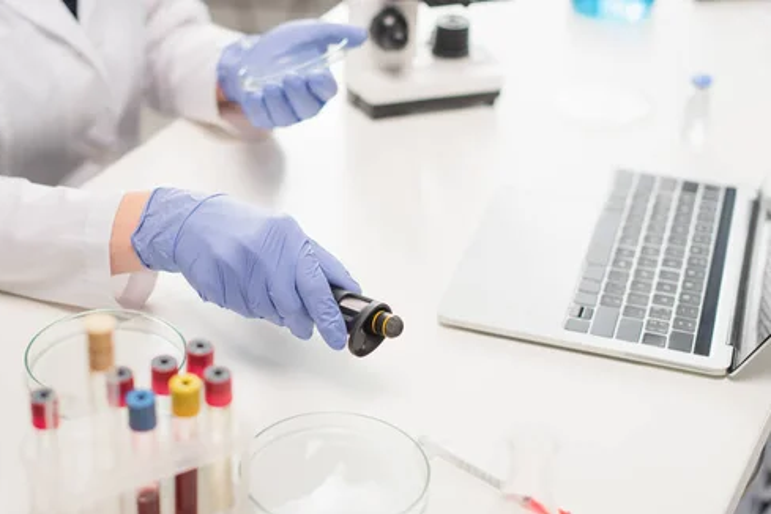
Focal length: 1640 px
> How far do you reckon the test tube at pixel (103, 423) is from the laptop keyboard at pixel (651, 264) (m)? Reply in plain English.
Approximately 0.49 m.
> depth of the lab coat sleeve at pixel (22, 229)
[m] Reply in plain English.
Roughly 1.25 m from the viewpoint.
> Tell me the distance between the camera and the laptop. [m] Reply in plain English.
It's about 1.27 m away.
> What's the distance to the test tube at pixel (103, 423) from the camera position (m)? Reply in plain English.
1.00 m, roughly.
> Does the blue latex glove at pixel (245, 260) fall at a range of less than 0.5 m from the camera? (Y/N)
N.
